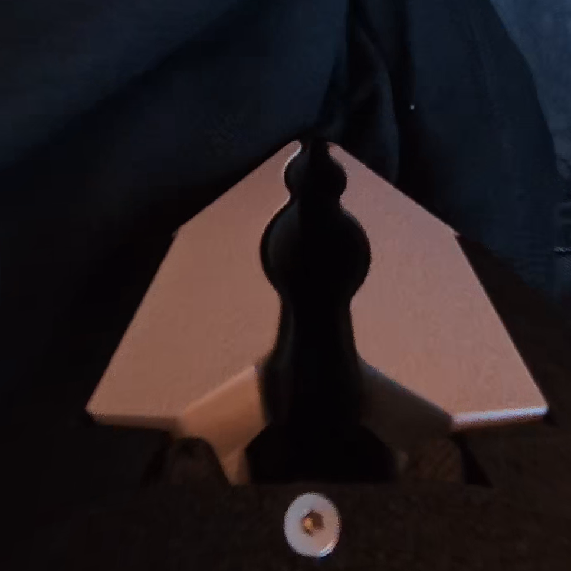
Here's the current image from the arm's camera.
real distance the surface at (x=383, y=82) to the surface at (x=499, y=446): 9.6 cm
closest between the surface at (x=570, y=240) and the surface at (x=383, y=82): the surface at (x=383, y=82)
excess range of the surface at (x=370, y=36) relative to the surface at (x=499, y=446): 5.9 cm
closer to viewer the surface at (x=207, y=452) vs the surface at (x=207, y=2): the surface at (x=207, y=452)
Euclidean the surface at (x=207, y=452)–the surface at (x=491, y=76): 11.9 cm
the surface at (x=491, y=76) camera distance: 12.1 cm
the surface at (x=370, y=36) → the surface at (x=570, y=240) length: 11.4 cm
